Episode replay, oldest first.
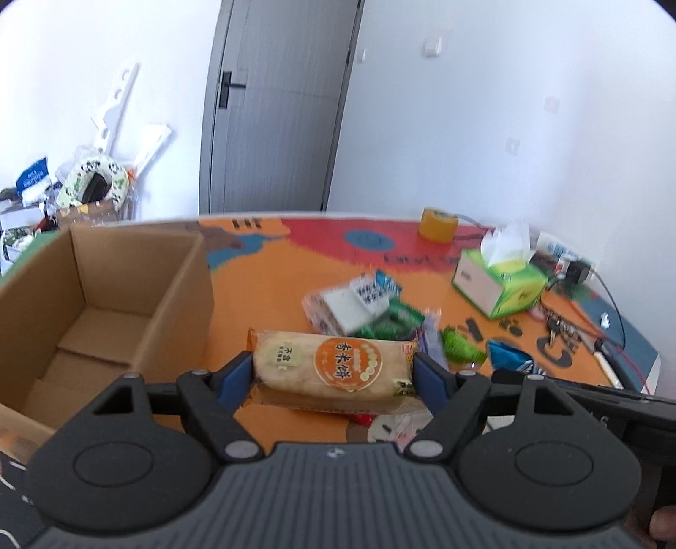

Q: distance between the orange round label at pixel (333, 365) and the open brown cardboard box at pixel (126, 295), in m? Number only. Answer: 0.243
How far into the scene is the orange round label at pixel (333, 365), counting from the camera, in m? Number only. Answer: 0.135
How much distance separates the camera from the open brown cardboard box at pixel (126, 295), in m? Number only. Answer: 0.262
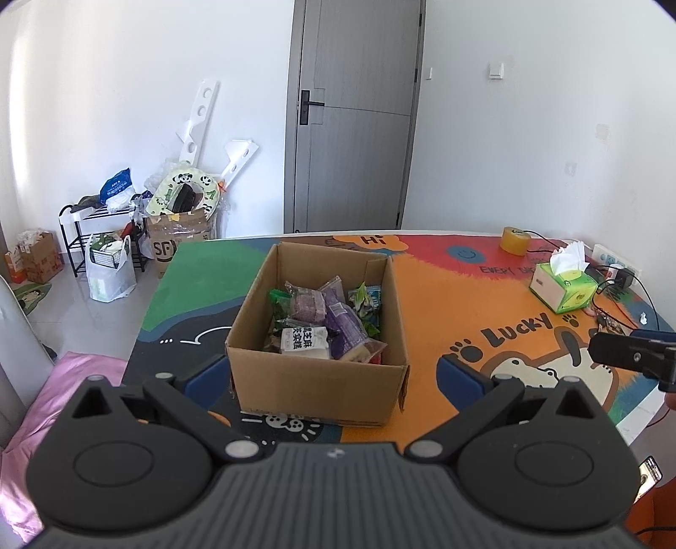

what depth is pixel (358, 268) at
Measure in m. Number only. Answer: 0.416
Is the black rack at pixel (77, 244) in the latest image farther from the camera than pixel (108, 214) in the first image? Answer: yes
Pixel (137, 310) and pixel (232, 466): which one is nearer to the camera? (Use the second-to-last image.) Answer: pixel (232, 466)
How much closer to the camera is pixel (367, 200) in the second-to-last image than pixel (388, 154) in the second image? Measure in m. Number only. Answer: 0.373
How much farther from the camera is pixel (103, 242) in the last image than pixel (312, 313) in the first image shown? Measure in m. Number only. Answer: 1.157
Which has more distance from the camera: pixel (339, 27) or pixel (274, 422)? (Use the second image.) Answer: pixel (339, 27)
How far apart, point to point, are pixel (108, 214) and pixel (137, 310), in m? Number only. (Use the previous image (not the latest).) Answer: 1.466
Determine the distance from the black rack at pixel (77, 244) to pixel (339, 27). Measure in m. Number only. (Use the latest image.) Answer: 2.306
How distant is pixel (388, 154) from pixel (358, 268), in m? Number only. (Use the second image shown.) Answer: 1.846
